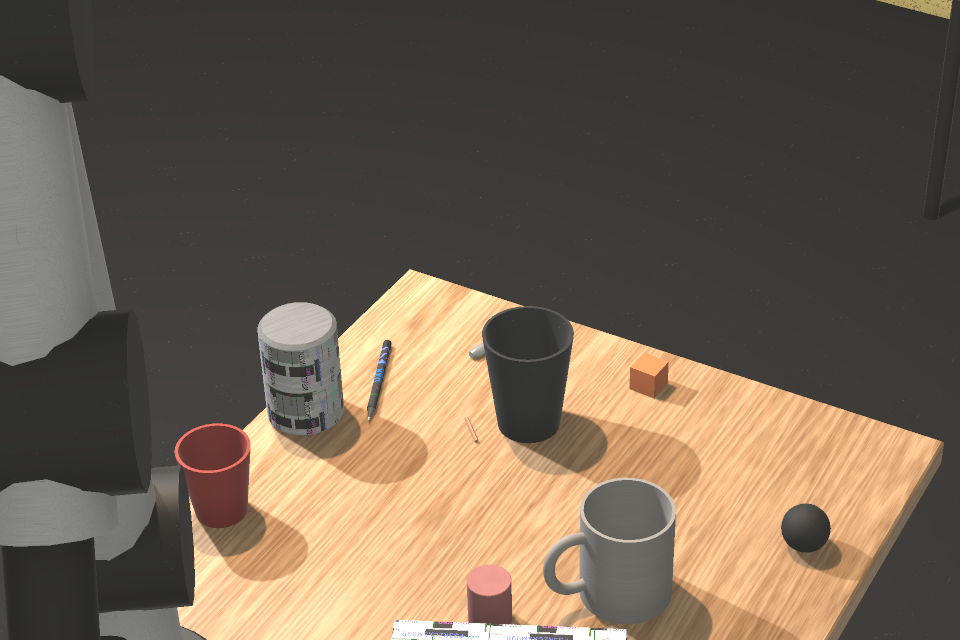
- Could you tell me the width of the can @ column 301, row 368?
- Approx. 0.2 feet
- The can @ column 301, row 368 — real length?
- Approx. 0.4 feet
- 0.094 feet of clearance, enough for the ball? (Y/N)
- N
